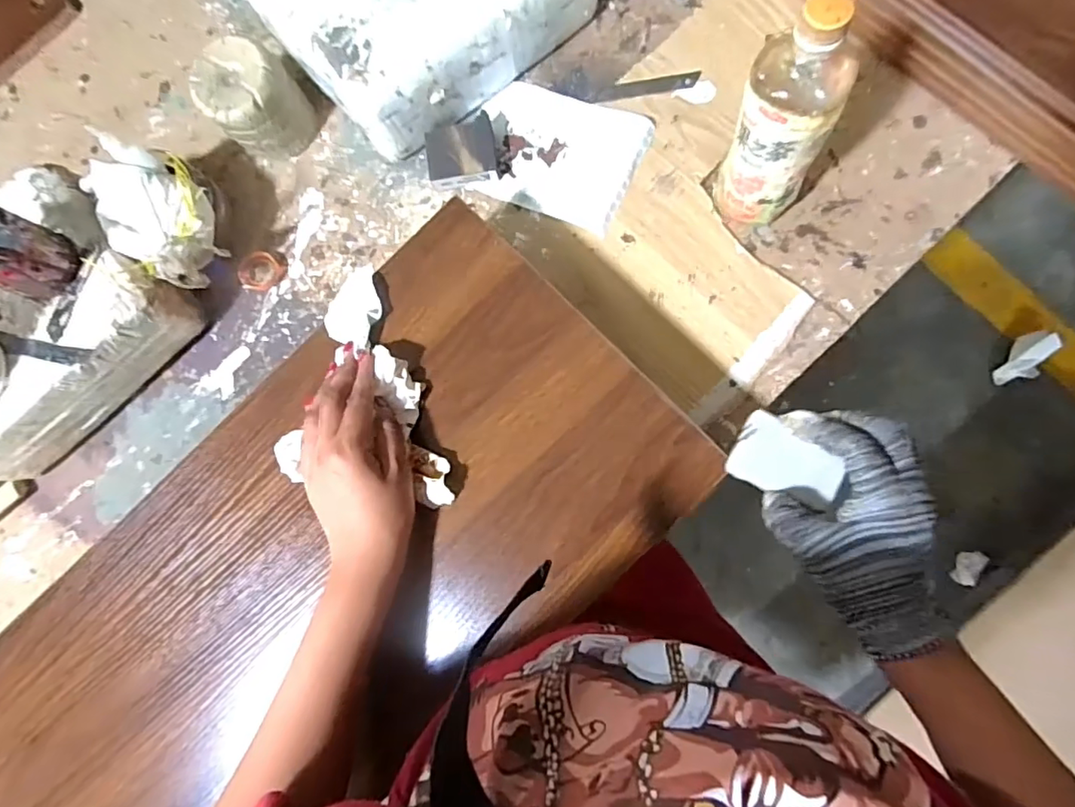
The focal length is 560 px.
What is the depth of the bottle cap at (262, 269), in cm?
59.3
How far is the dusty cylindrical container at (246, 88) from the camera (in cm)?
57.0
